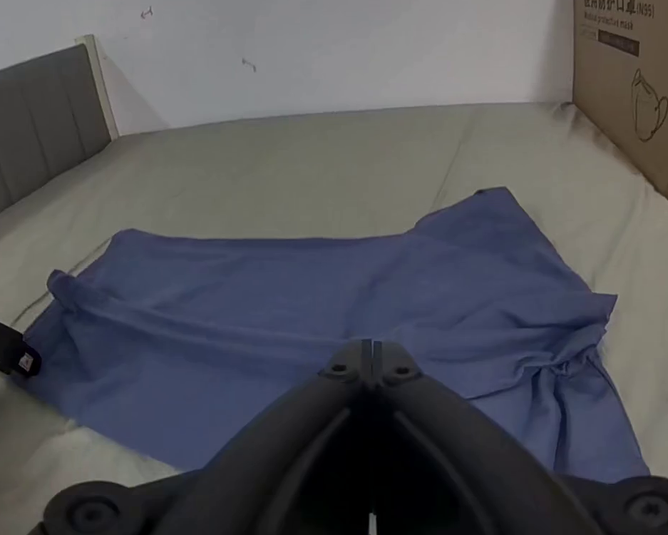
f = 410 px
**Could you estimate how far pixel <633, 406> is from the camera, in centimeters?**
about 27.1 centimeters

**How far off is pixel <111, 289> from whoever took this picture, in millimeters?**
about 509 millimeters

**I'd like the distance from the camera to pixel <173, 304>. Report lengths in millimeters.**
about 471 millimeters

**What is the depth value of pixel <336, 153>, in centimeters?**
about 80.9 centimeters

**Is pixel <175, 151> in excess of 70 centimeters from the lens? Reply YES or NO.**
YES

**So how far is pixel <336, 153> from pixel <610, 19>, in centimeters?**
about 65.6 centimeters

